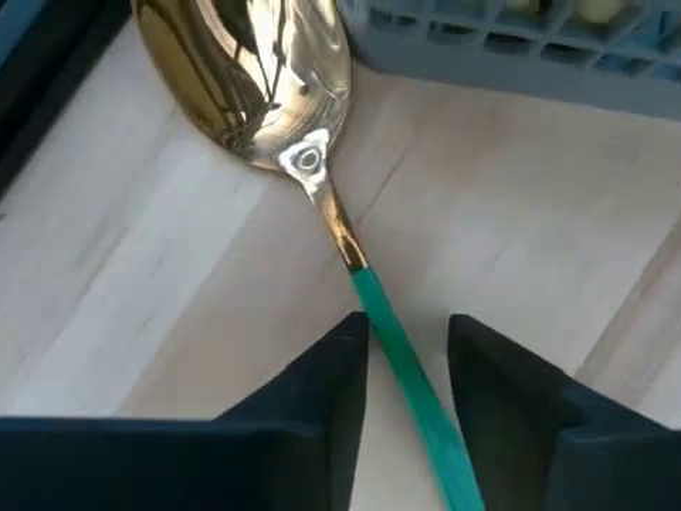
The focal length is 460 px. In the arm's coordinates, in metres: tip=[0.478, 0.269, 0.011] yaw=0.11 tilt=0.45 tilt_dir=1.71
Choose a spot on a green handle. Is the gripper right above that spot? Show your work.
Green handle: at (441, 440)
Going straight down, the gripper lands at: (405, 339)
Error right in the picture ≈ 0.006 m
Error up in the picture ≈ -0.020 m
Picture right, in the arm's axes = (cos(yaw), sin(yaw)) = (cos(0.11), sin(0.11)) = (0.994, 0.110)
Picture up, in the arm's axes = (-sin(yaw), cos(yaw)) = (-0.110, 0.994)
Move = error right * picture right + error up * picture up = 0.006 * (0.994, 0.110) + (-0.020) * (-0.110, 0.994) = (0.008, -0.019) m
Goal = tip + move = (0.478, 0.269) + (0.008, -0.019) = (0.486, 0.250) m
Distance to move = sqrt(0.008^2 + (-0.019)^2) = 0.021 m
Lined up (within 0.02 m)? 0.021 >= 0.02, so no
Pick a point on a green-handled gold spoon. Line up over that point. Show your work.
Green-handled gold spoon: at (250, 56)
Going straight down, the gripper lands at: (405, 339)
Error right in the picture ≈ -0.032 m
Error up in the picture ≈ 0.058 m
Picture right, in the arm's axes = (cos(yaw), sin(yaw)) = (cos(0.11), sin(0.11)) = (0.994, 0.110)
Picture up, in the arm's axes = (-sin(yaw), cos(yaw)) = (-0.110, 0.994)
Move = error right * picture right + error up * picture up = -0.032 * (0.994, 0.110) + 0.058 * (-0.110, 0.994) = (-0.038, 0.054) m
Goal = tip + move = (0.478, 0.269) + (-0.038, 0.054) = (0.440, 0.323) m
Distance to move = sqrt((-0.038)^2 + 0.054^2) = 0.066 m
Already lined up (within 0.02 m)? 0.066 >= 0.02, so no
